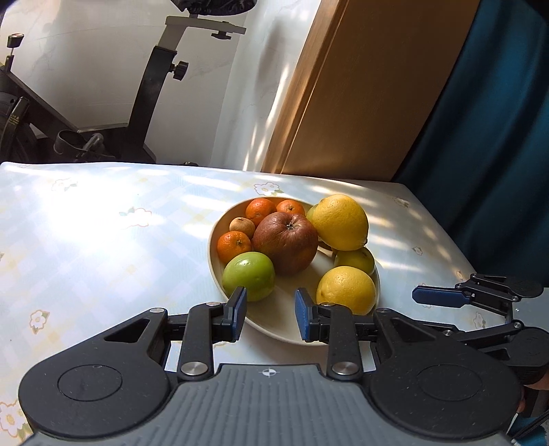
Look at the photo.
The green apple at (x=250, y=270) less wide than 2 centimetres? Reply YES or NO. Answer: NO
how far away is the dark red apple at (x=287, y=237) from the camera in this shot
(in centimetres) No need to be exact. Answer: 24 centimetres or so.
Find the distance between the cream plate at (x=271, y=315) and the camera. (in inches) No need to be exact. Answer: I'd say 9 inches.
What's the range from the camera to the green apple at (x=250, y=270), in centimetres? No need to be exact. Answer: 22 centimetres.
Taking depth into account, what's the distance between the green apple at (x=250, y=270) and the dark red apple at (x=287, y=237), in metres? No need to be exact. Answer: Roughly 0.05 metres in a straight line.
